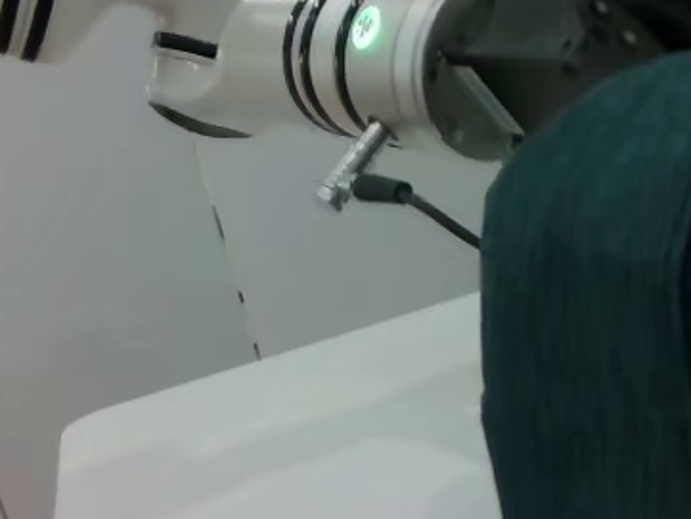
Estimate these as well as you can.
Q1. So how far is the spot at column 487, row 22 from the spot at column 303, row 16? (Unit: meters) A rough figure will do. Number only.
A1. 0.08

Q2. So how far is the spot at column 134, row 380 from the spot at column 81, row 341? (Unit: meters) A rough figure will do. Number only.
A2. 0.09

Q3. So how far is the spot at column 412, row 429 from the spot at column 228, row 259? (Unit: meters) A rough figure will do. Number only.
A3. 0.99

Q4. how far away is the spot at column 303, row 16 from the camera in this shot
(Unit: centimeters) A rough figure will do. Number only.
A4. 39

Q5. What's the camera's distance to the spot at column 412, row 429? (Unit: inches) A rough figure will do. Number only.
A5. 22

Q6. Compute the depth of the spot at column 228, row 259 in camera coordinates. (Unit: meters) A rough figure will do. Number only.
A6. 1.54

